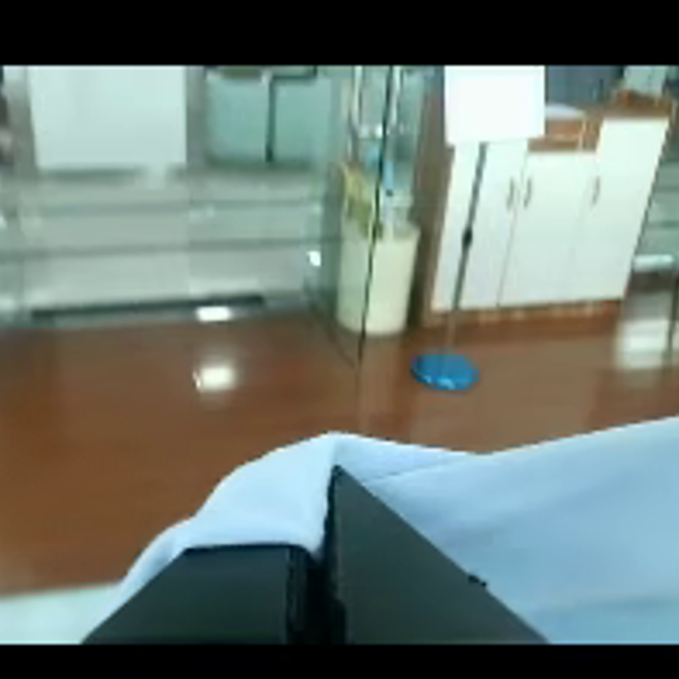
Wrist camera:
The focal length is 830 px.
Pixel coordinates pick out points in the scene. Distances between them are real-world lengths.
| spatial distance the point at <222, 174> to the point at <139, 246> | 0.36 m |
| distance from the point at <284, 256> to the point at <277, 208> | 0.17 m |
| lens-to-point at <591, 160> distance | 2.91 m |
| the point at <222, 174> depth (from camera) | 2.76 m |
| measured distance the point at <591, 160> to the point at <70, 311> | 1.85 m |
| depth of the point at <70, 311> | 2.73 m |
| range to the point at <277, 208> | 2.86 m |
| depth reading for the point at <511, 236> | 2.92 m |
